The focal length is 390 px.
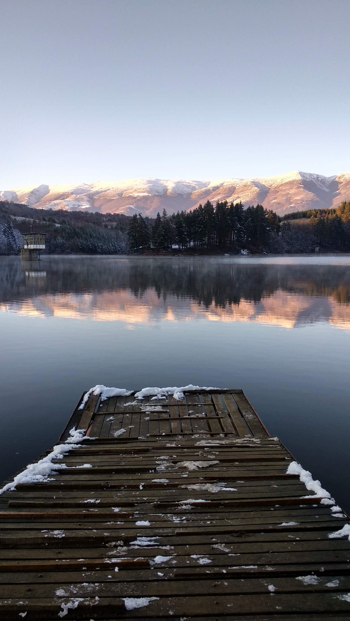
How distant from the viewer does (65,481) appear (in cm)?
645

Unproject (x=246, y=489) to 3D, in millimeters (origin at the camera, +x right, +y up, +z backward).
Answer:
(1123, -2823, -6188)

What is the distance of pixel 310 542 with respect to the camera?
4941mm

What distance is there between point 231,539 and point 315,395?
7617mm

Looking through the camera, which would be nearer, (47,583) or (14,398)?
(47,583)

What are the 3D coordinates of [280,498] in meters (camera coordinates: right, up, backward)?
(1.58, -2.82, -5.86)

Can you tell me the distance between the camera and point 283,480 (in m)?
6.55

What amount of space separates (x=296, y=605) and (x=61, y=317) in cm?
2223

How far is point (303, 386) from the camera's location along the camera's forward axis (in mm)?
12508

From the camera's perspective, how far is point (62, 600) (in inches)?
160

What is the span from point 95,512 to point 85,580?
3.89ft

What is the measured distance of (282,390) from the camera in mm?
12164

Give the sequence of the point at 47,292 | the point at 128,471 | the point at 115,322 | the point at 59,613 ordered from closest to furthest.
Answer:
the point at 59,613, the point at 128,471, the point at 115,322, the point at 47,292

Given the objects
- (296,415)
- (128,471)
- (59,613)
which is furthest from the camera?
(296,415)

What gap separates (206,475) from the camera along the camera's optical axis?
21.6 ft

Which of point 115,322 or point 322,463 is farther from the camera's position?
point 115,322

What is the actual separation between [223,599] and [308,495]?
243 centimetres

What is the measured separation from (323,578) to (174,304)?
25.7m

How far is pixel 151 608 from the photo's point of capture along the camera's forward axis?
13.1ft

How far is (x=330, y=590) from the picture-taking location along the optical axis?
13.9 feet

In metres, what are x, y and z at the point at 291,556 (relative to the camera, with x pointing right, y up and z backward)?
(1.40, -2.95, -4.69)

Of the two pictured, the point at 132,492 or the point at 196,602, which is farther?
the point at 132,492

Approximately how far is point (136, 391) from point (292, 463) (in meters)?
5.48
